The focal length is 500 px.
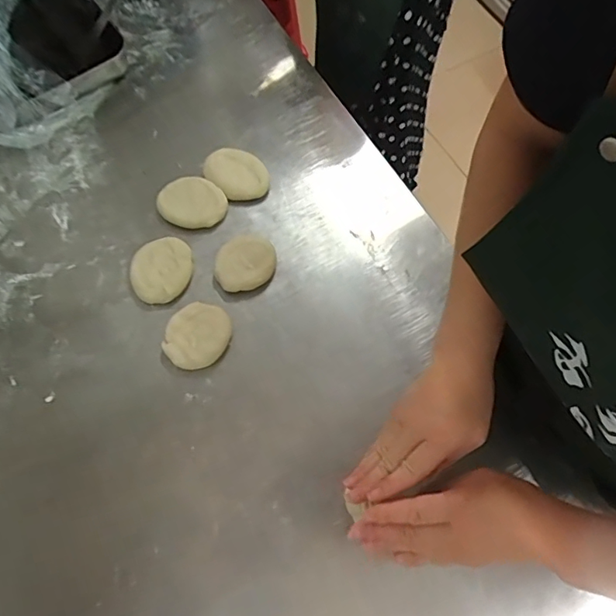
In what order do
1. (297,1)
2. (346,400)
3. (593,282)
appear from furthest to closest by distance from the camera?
(297,1) > (346,400) > (593,282)

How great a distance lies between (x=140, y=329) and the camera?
55.4 cm

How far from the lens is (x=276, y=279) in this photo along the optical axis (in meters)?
0.567

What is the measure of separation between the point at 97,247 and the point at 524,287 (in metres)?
0.475

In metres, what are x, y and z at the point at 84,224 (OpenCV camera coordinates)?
(-0.270, -0.101, 0.601)

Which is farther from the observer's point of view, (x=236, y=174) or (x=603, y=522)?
(x=236, y=174)

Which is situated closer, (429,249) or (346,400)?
(346,400)

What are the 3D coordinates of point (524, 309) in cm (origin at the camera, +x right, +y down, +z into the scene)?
(14.5, 0.1, 33.5)

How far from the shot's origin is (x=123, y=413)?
515mm

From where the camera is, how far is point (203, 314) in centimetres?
54.1

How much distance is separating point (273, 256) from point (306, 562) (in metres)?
0.319

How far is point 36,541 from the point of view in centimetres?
46.0

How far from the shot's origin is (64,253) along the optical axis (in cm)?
58.6

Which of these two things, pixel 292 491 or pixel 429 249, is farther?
pixel 429 249

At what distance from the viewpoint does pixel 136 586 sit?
0.456 m

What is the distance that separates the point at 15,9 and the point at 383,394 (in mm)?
634

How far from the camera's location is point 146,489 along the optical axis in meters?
0.488

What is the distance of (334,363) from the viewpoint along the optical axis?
0.535 m

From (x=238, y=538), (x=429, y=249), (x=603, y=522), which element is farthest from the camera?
(x=429, y=249)

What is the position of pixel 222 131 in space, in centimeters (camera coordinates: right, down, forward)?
(-11.4, -23.5, 66.3)

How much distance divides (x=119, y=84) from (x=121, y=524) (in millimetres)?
566

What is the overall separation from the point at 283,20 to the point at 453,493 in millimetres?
1447

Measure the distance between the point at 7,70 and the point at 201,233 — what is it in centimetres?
29.8
